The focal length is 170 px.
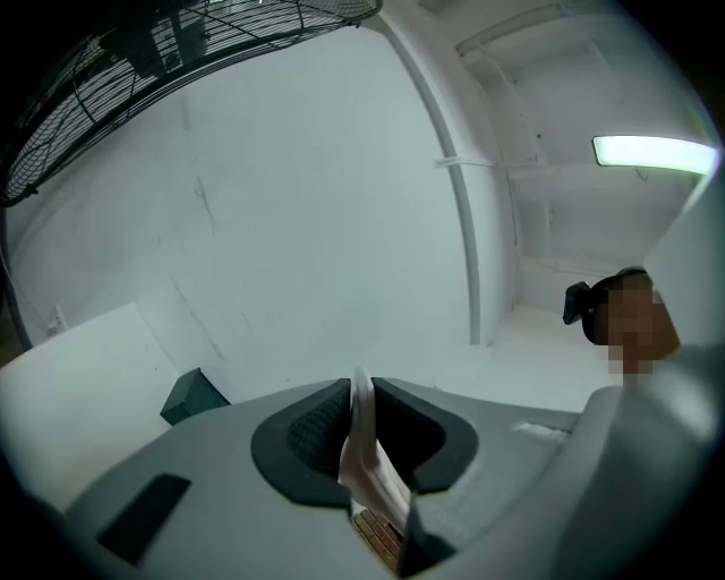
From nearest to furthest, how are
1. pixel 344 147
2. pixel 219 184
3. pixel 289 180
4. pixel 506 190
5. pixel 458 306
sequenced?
pixel 219 184, pixel 289 180, pixel 344 147, pixel 458 306, pixel 506 190

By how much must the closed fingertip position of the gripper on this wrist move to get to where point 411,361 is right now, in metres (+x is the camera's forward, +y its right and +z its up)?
(0.724, 0.252, -0.311)

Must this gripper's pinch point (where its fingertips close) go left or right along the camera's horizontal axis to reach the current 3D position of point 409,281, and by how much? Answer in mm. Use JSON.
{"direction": "right", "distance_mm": 202}

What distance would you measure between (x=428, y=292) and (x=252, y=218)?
2.580 ft

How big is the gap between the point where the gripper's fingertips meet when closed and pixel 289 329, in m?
0.441

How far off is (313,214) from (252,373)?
1.686 ft

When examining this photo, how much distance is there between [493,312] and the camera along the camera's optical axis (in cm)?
127.7

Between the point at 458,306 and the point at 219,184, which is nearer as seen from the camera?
the point at 219,184

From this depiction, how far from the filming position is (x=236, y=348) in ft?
1.333

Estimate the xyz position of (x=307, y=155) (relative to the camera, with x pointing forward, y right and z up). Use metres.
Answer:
(0.434, -0.168, 0.423)

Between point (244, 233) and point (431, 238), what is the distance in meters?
0.763

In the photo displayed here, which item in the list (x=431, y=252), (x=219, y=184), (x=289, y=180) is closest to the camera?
(x=219, y=184)

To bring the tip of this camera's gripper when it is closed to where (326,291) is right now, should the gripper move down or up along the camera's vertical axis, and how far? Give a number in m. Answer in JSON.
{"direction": "up", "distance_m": 0.055}

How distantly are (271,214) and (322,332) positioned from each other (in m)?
0.389

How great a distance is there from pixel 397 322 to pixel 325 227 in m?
0.480

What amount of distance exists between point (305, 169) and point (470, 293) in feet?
3.964

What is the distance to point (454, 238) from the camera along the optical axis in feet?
2.948

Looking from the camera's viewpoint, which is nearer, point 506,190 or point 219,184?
point 219,184

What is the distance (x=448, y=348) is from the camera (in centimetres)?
102.7

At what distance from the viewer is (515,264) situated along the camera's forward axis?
149.9cm

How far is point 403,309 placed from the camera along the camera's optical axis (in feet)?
2.422

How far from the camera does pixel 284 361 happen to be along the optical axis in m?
0.488

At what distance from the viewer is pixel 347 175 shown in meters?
0.512

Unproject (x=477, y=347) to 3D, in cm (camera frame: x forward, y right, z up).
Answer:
(125.5, 98.3, -46.9)

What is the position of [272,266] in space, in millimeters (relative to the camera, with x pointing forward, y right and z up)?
(439, -247, 70)

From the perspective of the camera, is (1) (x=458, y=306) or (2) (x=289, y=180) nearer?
(2) (x=289, y=180)

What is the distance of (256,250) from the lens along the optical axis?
1.348 feet
